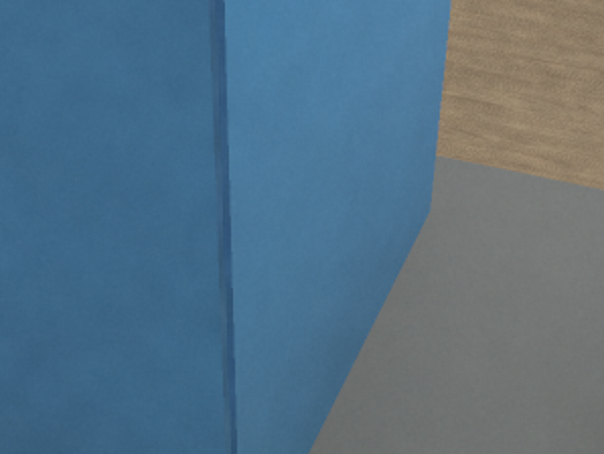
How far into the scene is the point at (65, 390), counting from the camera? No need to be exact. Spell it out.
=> six hundred thirty-eight millimetres
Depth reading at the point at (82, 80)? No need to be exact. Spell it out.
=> four hundred ninety-six millimetres
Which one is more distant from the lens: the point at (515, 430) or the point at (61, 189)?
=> the point at (515, 430)
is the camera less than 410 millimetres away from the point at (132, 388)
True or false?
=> false
